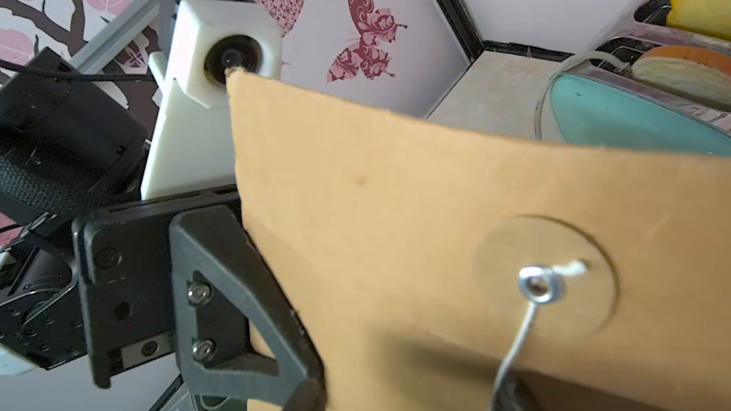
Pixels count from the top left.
If this photo were cut into a left photo and a right photo, which one, left or right, would the round paper disc @ (545, 278) mostly fit into?
A) left
B) right
B)
To hold on to the round paper disc @ (545, 278) for as long as possible while panning, which way should the camera go, right or left?
A) right
B) left
A)
